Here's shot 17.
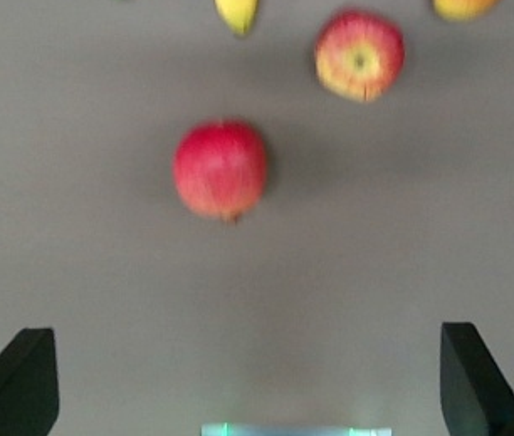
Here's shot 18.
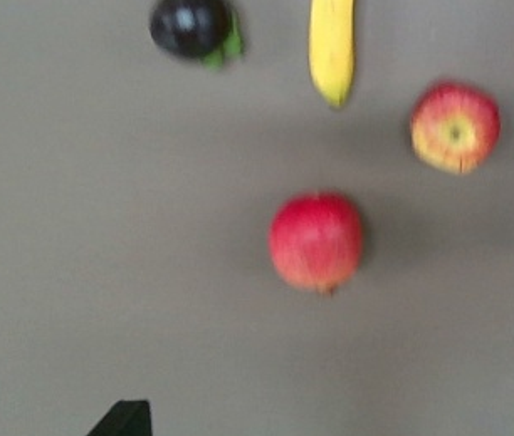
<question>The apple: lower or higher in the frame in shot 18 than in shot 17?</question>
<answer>Lower</answer>
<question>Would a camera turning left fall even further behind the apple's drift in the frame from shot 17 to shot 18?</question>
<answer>Yes</answer>
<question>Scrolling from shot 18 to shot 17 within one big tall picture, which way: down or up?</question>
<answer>Down</answer>
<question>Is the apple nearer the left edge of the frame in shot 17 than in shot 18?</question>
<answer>Yes</answer>
